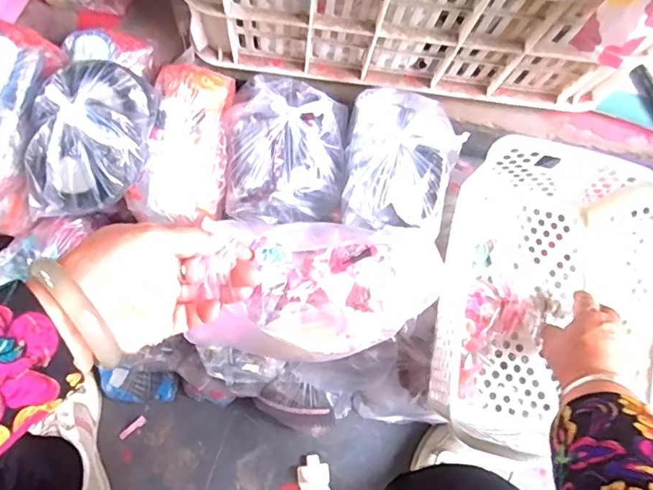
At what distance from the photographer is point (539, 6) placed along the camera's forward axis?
18.47 inches

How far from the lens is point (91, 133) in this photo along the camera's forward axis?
1.572 feet

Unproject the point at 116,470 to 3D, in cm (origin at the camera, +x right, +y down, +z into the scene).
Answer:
(-27.9, 29.9, 66.3)

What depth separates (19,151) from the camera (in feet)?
1.636

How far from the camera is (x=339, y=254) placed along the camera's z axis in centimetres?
49.3

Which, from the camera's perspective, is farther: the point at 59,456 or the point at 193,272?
the point at 59,456

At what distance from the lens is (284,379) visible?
24.74 inches

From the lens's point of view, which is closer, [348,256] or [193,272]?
[193,272]

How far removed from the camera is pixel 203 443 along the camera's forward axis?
0.682 m

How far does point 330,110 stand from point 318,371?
288 millimetres

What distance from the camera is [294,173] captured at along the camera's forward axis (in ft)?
1.733

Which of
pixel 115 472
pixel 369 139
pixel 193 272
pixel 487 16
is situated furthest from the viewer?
pixel 115 472

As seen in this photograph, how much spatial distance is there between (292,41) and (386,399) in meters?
0.425

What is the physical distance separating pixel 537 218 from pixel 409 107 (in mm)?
198

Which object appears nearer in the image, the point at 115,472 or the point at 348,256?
the point at 348,256

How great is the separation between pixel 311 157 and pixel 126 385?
0.387m

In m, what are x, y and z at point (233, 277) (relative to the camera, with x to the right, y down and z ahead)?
(-0.063, 0.022, 0.341)

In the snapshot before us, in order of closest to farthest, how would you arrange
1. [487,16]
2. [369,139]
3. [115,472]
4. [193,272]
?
1. [193,272]
2. [487,16]
3. [369,139]
4. [115,472]

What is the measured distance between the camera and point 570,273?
604 millimetres

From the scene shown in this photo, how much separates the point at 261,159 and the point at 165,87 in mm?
135

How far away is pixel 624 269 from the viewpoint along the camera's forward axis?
65.6 cm

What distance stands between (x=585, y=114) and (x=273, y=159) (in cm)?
38.5

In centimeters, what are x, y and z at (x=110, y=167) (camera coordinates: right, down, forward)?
(-21.6, -7.8, 49.8)
